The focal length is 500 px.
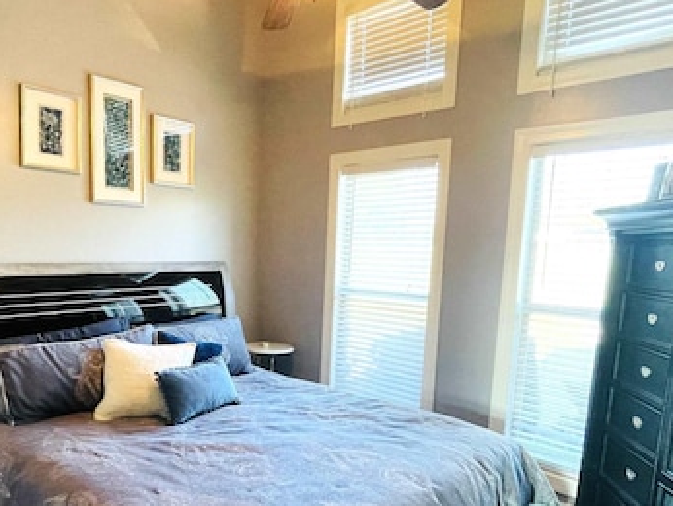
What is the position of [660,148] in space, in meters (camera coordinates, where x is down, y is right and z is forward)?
(-0.47, 1.50, 2.86)

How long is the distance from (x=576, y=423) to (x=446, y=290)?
102 cm

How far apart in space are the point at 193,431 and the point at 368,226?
7.02ft

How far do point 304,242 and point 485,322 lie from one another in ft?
4.87

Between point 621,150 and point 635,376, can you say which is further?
point 621,150

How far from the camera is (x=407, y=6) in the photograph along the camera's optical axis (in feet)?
11.8

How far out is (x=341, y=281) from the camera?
3.91 metres

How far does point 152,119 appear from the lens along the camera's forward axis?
3.33 metres

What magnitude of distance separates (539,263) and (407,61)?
156 cm

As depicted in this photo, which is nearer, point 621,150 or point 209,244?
point 621,150

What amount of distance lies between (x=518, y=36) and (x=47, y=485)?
10.8ft

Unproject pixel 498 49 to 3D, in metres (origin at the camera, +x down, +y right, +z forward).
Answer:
(-1.14, 0.87, 3.27)

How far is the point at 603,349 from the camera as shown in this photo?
2.52m

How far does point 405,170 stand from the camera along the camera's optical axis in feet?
11.9

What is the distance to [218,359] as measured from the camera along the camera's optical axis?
2.65m

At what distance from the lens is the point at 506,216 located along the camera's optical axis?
10.6 ft

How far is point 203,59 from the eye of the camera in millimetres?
3700

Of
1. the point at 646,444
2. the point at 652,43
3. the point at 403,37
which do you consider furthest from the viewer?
the point at 403,37

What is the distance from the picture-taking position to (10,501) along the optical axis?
1636 mm

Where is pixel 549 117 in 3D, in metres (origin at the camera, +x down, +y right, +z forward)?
(-0.71, 1.10, 3.13)

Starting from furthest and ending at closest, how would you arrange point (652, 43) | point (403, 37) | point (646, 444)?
point (403, 37) > point (652, 43) > point (646, 444)

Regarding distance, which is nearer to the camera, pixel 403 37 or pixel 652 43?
pixel 652 43

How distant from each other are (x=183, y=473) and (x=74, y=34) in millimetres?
2604
